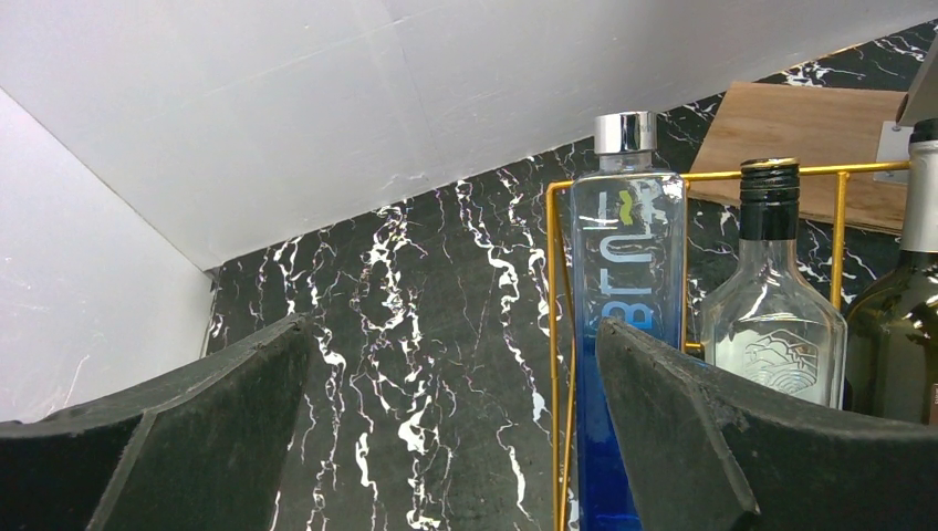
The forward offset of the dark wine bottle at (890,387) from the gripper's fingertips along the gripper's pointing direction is 3.2 centimetres.
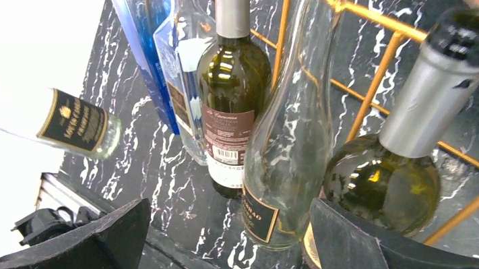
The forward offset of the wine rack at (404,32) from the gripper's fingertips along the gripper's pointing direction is 6.9 centimetres.
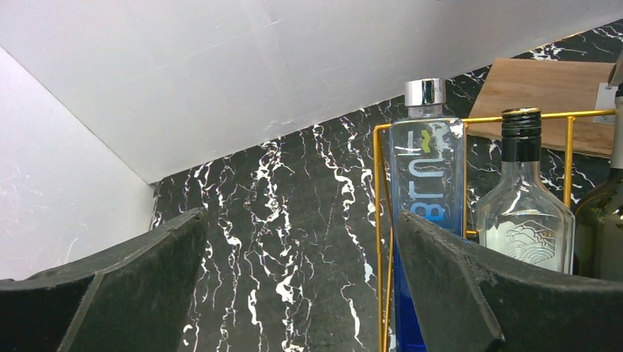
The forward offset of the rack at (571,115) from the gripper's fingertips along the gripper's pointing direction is 13.6 centimetres.
